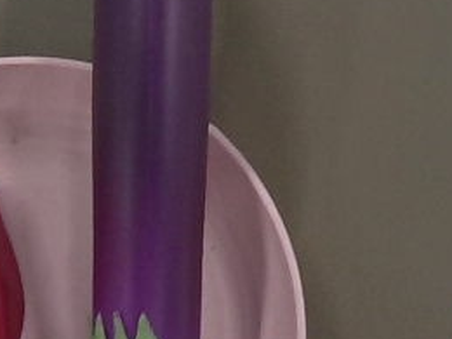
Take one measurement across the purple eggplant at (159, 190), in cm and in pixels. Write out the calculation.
Actual span ≈ 3.6 cm
Opposite edges: (93, 189), (203, 192)
Apparent span = √((203 − 93)² + (192 − 189)²) = 110 px
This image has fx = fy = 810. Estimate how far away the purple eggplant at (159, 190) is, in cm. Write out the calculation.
Distance = focal length × actual span / apparent span = 810 × 3.6 / 110 = 26.5 cm
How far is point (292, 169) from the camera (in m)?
0.324
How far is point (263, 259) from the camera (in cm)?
29.3
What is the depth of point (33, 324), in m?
0.300
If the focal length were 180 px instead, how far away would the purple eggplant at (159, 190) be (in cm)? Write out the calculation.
Distance = focal length × actual span / apparent span = 180 × 3.6 / 110 = 5.9 cm
